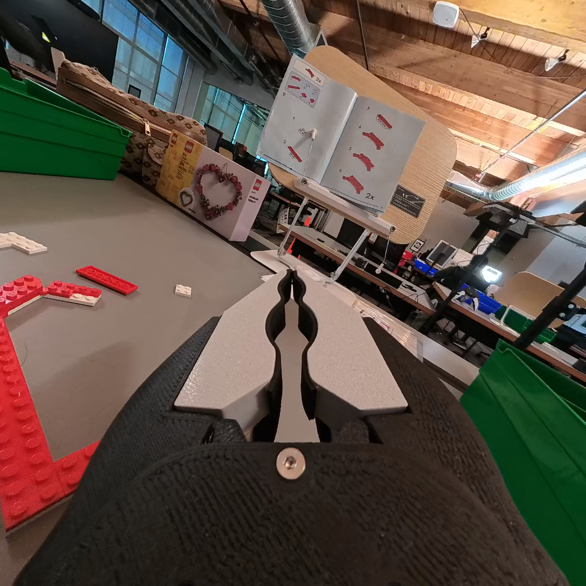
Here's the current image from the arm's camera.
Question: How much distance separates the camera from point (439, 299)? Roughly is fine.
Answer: 1.8m

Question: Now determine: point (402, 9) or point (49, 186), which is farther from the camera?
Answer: Point (402, 9)

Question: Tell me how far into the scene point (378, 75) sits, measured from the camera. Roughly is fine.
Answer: 4.6m

